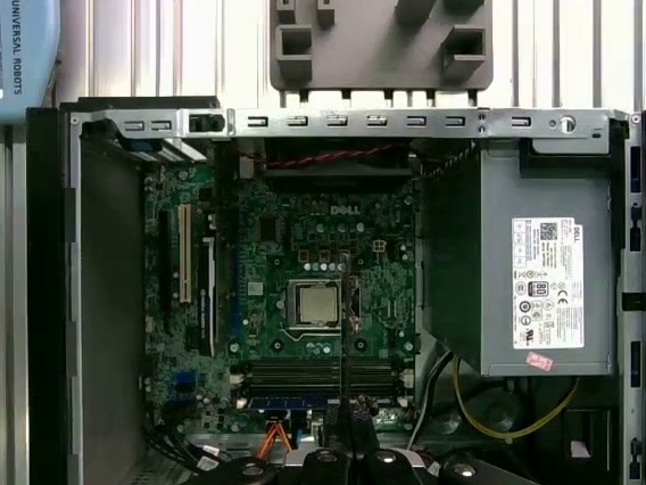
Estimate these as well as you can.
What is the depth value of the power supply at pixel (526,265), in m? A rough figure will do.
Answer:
0.27 metres, roughly.
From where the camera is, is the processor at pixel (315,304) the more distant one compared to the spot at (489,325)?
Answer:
Yes
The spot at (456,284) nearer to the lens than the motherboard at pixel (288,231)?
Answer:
Yes
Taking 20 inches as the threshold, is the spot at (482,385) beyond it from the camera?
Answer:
No
